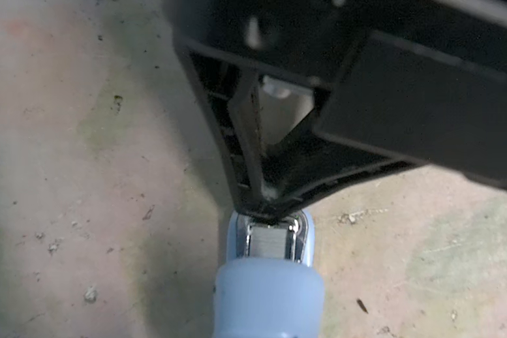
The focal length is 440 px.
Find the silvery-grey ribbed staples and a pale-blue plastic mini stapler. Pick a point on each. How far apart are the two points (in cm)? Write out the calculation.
Silvery-grey ribbed staples: at (271, 246), depth ≈ 13.0 cm
Pale-blue plastic mini stapler: at (265, 337), depth ≈ 10.9 cm
Difference across the image ≈ 1.6 cm
Depth difference = 13.0 - 10.9 = 2.1 cm
Straight-line distance = √(difference across the image² + depth difference²) = √(1.6² + 2.1²) = 2.6 cm
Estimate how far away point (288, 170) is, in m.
0.122
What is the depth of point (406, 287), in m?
0.150
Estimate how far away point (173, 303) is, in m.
0.147
